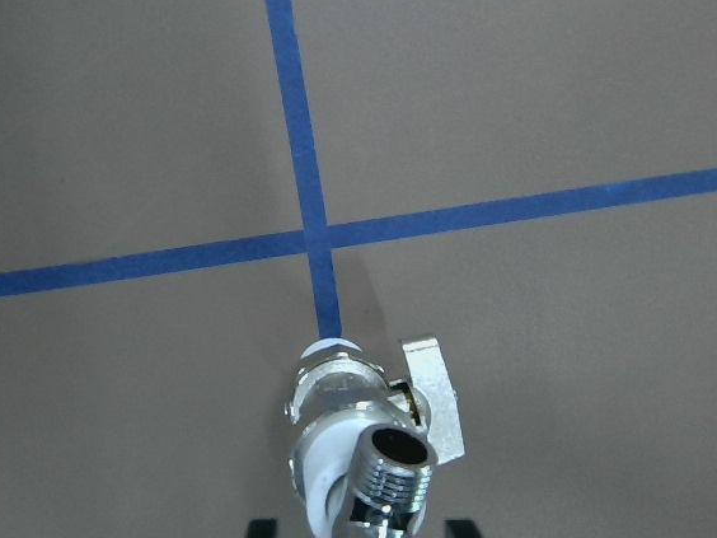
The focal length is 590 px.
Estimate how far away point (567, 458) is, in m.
0.27
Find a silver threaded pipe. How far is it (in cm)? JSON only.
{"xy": [393, 468], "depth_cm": 16.2}
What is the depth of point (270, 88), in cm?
24.3
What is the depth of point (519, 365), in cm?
26.3
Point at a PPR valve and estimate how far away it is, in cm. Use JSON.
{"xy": [323, 436], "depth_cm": 18.1}
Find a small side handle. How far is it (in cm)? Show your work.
Pixel: (437, 392)
Edge pixels: (418, 341), (455, 458)
Span in pixels = sqrt((455 - 418)**2 + (458 - 341)**2) = 123 px
Real span ~ 4.7 cm
Distance from the camera = focal length * real span / span in pixels = 590 * 4.7 / 123 = 22.5 cm
